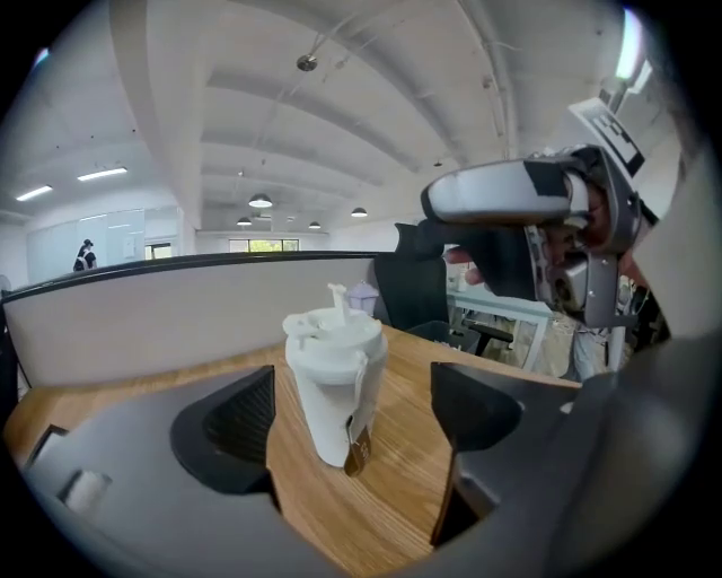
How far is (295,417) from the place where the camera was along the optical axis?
0.234 meters

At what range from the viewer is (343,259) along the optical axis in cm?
61.3

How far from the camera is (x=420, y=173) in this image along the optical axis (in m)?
4.581

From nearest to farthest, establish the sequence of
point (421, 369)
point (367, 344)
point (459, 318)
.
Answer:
1. point (367, 344)
2. point (421, 369)
3. point (459, 318)

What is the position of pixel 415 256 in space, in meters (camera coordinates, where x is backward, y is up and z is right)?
(-0.790, 0.141, 0.283)

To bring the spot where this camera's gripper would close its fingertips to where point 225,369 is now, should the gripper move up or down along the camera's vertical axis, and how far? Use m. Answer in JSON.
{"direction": "down", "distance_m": 0.148}

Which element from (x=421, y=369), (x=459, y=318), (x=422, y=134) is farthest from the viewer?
(x=422, y=134)

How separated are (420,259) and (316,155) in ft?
15.927

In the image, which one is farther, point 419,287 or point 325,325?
point 419,287

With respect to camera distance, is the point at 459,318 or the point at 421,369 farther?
the point at 459,318

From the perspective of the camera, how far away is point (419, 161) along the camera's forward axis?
425.1cm

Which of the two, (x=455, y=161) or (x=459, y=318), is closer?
(x=459, y=318)

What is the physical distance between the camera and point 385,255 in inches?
27.96

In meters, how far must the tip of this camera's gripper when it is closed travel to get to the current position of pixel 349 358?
0.014

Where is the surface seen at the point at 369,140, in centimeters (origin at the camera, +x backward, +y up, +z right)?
(-321.6, 336.4, 28.7)

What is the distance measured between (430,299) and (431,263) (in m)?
0.196

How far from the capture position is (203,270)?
0.322 metres

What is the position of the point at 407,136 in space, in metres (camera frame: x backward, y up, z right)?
(-3.085, 3.468, 1.171)

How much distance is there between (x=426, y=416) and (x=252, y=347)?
45.7 cm

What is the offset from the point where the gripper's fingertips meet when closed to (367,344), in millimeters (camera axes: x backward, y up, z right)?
(-7, 12, -1)

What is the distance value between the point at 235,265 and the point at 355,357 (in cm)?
41.6

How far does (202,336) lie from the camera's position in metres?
0.331

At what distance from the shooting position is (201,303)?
326 millimetres

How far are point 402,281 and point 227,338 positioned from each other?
0.674m

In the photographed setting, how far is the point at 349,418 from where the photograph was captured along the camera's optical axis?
0.358ft

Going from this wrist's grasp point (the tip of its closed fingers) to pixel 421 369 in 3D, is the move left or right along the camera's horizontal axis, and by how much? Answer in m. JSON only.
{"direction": "right", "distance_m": 0.139}

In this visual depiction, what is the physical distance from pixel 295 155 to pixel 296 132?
73.1cm
